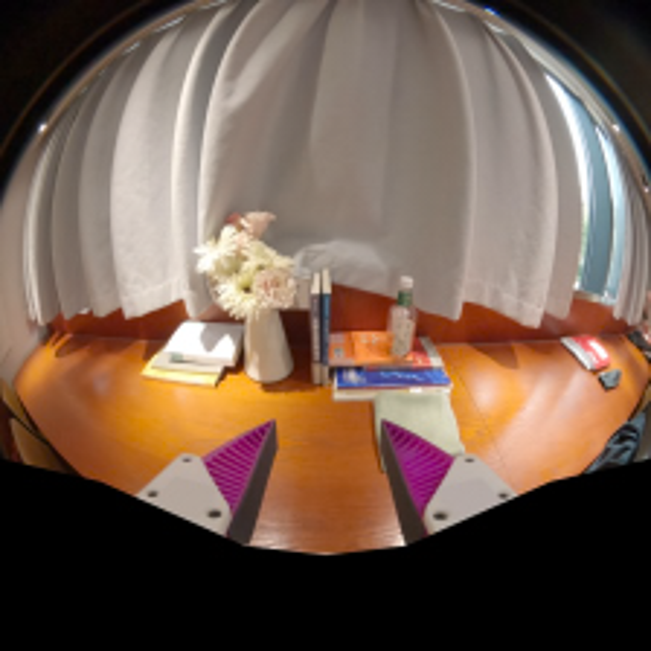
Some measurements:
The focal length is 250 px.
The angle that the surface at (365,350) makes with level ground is 0°.
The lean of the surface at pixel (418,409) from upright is 87°.
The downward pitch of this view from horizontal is 29°.
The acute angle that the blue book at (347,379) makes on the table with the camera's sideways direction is 2°.
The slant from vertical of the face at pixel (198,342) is 81°.
